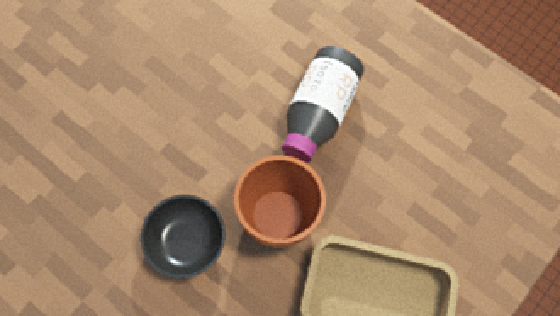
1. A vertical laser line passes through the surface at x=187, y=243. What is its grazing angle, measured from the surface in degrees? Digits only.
90
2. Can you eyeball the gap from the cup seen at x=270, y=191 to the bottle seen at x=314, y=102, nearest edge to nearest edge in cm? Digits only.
1.6
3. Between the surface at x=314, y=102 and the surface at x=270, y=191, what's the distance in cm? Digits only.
9.2
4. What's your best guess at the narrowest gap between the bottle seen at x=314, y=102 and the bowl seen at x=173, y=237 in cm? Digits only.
8.3
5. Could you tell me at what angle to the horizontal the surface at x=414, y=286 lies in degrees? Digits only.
0
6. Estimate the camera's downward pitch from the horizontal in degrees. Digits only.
69
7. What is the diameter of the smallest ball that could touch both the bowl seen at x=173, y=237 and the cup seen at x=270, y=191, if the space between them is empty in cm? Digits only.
1.5
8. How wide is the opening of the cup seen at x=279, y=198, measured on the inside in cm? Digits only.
7.0
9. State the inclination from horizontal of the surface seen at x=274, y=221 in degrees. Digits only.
0
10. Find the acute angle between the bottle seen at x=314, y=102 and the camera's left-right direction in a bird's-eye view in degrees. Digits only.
66
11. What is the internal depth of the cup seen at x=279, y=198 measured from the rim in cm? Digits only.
5.3
